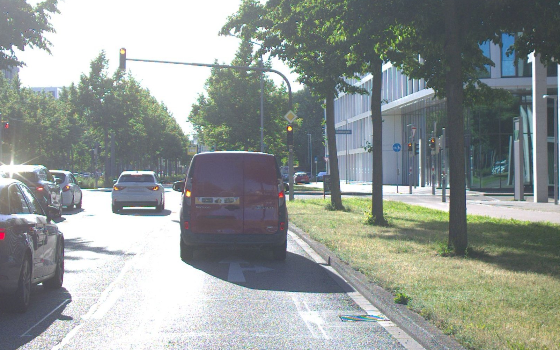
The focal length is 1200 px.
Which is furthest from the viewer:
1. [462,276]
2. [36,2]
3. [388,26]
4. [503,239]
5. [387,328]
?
[36,2]

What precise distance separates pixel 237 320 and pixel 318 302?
7.00ft

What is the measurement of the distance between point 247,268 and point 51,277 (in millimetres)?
3957

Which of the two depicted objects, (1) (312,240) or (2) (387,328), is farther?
(1) (312,240)

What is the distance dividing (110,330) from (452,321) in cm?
303

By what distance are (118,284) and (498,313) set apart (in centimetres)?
542

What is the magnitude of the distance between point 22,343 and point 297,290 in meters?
5.25

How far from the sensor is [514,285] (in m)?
13.6

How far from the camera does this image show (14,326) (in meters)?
10.9

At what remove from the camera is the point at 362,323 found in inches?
458

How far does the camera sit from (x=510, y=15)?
1873 centimetres

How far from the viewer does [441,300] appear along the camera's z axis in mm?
11883

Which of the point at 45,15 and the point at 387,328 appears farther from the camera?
the point at 45,15

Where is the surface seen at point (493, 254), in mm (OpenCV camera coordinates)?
(3362, 1239, 18825)

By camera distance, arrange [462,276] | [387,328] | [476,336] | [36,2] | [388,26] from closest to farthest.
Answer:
[476,336], [387,328], [462,276], [388,26], [36,2]

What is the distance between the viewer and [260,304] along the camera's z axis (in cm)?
1291

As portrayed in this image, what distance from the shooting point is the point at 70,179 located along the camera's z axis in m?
41.5

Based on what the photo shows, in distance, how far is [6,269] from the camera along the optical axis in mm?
11273

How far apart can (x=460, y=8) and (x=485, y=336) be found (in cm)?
1062

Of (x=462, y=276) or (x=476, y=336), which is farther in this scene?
(x=462, y=276)

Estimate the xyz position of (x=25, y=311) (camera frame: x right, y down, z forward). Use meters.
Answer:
(-2.52, 1.34, 11.80)

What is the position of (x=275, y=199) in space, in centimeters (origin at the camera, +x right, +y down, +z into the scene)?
(-7, 38, 1882)

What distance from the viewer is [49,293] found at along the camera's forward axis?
13.8 metres
